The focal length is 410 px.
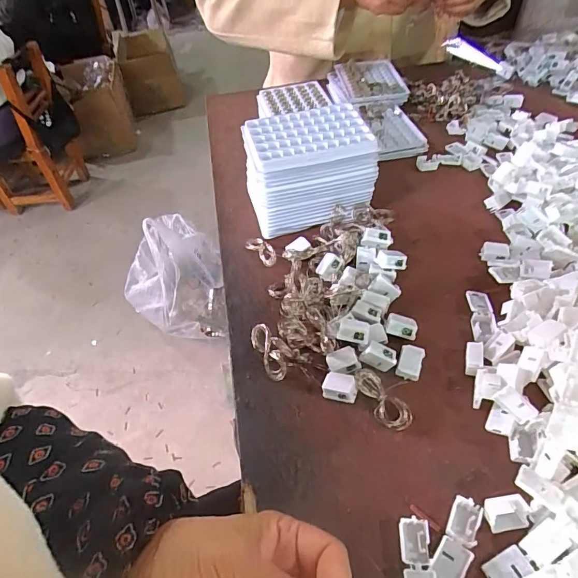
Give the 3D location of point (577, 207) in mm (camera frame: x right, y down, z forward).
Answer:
(294, -83, 419)

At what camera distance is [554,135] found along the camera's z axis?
0.549 m

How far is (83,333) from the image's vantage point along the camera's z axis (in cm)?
130.3

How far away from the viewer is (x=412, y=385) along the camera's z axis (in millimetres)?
346

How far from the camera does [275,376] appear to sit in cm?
35.2

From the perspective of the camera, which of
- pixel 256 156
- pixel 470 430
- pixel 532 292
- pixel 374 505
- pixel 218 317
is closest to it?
pixel 374 505

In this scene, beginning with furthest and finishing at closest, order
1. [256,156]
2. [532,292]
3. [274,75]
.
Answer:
[274,75], [256,156], [532,292]

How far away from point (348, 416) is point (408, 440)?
0.160 feet

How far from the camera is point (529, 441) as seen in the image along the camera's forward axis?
12.36 inches

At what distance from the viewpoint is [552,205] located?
421mm

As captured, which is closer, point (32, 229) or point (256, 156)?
point (256, 156)

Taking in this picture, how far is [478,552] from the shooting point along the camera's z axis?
0.269 metres

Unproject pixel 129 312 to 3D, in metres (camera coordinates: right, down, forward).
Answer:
(-0.516, 0.074, 1.328)

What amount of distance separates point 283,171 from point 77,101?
5.931ft

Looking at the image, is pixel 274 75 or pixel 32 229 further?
pixel 32 229

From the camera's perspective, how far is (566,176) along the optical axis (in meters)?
0.467

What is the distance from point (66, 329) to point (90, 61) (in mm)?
1365

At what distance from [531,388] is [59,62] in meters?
2.553

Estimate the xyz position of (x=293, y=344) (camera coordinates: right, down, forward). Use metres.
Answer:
(0.004, 0.049, 0.360)

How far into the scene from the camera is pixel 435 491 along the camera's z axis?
0.295 m

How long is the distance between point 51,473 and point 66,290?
4.430 feet

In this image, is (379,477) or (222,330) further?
(222,330)

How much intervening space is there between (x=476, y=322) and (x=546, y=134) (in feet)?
1.105
